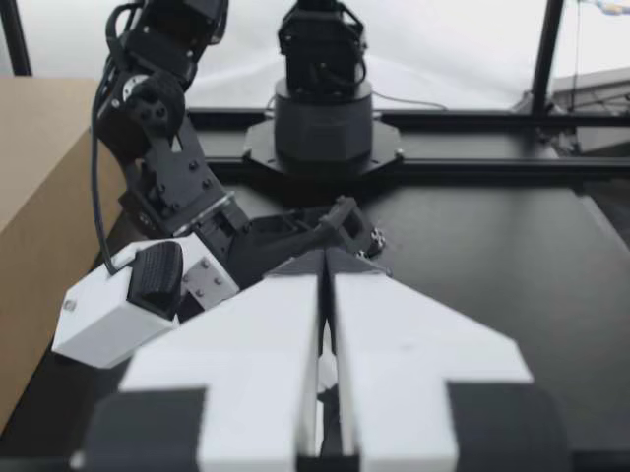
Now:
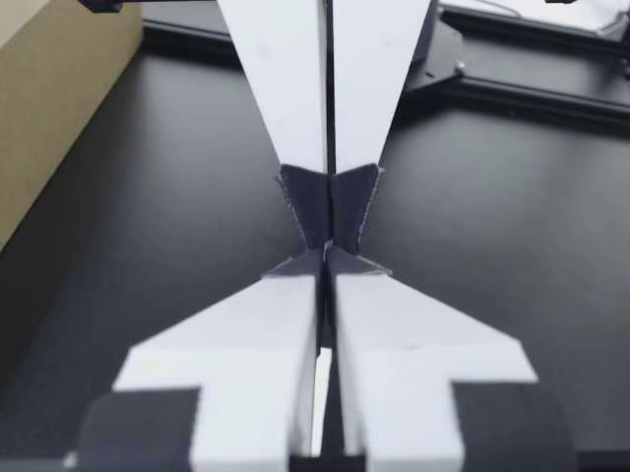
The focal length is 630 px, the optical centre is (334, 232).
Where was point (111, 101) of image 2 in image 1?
[123, 224]
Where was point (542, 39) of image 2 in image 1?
[468, 123]
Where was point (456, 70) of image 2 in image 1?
[396, 155]
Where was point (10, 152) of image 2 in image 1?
[55, 262]
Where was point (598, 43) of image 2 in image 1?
[514, 119]
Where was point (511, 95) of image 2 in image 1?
[447, 168]
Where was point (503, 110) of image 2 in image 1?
[442, 180]
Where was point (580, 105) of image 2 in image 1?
[504, 166]
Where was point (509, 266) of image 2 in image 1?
[463, 292]
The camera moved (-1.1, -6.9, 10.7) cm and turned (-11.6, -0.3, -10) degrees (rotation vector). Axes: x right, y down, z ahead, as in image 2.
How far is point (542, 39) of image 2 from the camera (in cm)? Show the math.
Same point in image 1: (468, 123)
Lens distortion: small
Corrected for the turn = (468, 123) rotated by (11.6, 0.3, 10) degrees = (508, 13)
Shift in x = 508 - 542 = -34 px
Pixels from centre = 508 - 334 = 174 px
Depth = (focal length * move right - pixels from centre * move ahead) / shift = (630 * (-1.1) - 174 * 10.7) / (-34) = (-693 - 1861.8) / (-34) = -2554.8 / (-34) = 75.1 cm
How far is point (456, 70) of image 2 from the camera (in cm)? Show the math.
Same point in image 1: (396, 155)
Lens distortion: small
Corrected for the turn = (396, 155) rotated by (11.6, 0.3, 10) degrees = (427, 34)
Shift in y = 34 - 70 = -36 px
Pixels from centre = 34 - 232 = -198 px
Depth = (focal length * move down - pixels from centre * move ahead) / shift = (630 * (-6.9) - (-198) * 10.7) / (-36) = (-4347 - (-2118.6)) / (-36) = -2228.4 / (-36) = 61.9 cm
